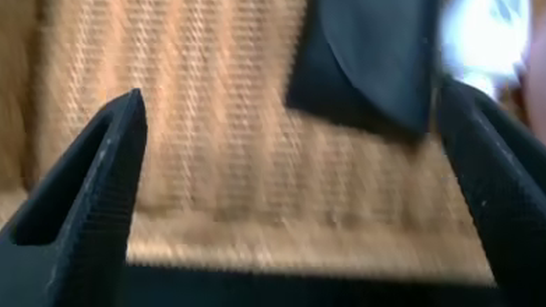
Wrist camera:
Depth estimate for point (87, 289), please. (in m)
0.077
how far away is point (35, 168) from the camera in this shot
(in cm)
22.9
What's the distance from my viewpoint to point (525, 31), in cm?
21.4
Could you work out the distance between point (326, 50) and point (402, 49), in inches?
1.4
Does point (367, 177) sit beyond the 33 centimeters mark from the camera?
nope
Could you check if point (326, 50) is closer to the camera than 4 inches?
nope
